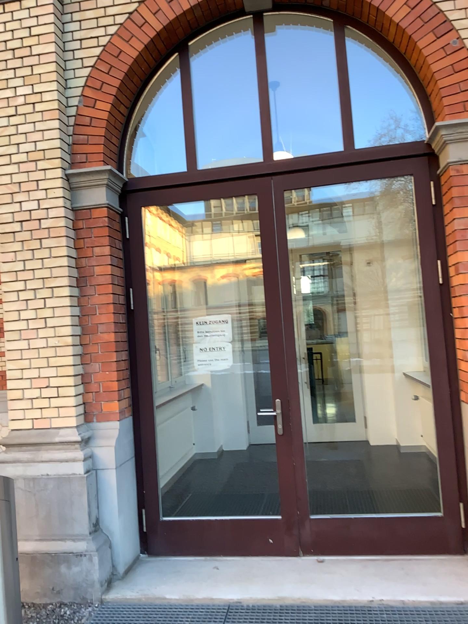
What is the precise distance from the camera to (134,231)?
12.9 ft

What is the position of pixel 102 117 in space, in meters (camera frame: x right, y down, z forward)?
(-0.96, -1.38, 3.79)

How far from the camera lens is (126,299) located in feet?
12.7

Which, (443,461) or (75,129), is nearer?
(443,461)

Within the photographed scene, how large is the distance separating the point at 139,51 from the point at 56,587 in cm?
372

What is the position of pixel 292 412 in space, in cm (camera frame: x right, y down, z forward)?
(43, 77, 370)

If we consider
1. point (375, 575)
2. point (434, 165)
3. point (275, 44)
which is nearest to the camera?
point (375, 575)

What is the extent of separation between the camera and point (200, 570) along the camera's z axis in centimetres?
357

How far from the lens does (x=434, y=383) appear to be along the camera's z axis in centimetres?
351

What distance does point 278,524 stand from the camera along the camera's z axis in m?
3.68

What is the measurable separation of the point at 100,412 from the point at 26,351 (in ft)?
2.20

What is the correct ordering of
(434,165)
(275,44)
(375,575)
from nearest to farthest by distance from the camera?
(375,575) < (434,165) < (275,44)

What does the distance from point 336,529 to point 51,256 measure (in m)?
2.76

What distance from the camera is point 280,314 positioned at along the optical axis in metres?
3.70

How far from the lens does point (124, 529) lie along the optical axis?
366 centimetres

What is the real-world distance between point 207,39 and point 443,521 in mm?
3950

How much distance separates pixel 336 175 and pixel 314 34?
1354mm

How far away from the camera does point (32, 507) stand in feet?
11.1

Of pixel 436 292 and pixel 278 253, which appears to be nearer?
pixel 436 292

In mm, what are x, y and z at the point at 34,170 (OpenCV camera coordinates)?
(-1429, -967, 3713)

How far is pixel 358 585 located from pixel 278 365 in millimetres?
1469

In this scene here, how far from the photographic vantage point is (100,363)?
145 inches

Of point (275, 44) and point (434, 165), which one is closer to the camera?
point (434, 165)
